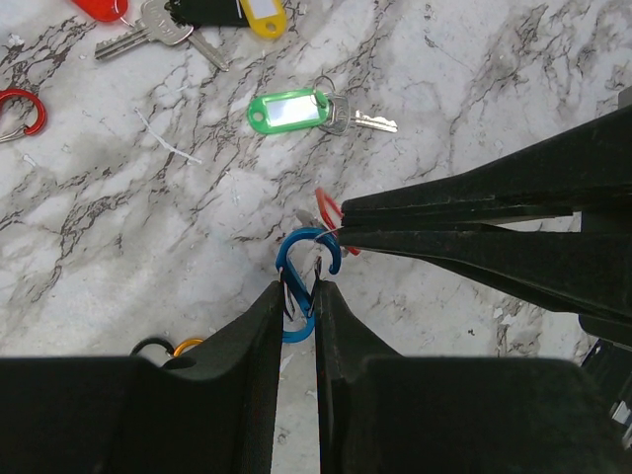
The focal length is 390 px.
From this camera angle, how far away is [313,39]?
233 millimetres

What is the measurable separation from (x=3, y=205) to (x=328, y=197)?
0.541 feet

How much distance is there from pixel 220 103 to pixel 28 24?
98 mm

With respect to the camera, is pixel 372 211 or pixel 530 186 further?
pixel 372 211

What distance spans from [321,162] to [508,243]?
0.523 feet

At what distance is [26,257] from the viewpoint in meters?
0.19

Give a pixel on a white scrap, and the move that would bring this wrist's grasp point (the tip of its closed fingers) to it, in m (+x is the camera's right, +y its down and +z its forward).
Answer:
(166, 141), offset (-0.075, -0.073, 0.058)

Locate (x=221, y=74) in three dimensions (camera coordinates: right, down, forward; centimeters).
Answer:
(-5.5, -9.4, 21.7)

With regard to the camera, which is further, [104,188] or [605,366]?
[605,366]

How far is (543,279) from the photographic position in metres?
0.08

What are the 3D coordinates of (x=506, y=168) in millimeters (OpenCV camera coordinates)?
(42, -16, 86)

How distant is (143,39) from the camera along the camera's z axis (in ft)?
0.67

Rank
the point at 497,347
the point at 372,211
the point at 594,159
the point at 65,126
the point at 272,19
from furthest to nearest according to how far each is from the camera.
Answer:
the point at 497,347 → the point at 272,19 → the point at 65,126 → the point at 372,211 → the point at 594,159

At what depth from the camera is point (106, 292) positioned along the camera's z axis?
0.20 metres

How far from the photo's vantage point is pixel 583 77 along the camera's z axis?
11.66 inches

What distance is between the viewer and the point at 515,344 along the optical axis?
26.9 centimetres

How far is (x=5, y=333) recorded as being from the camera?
184mm

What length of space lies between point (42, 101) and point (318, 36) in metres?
0.15
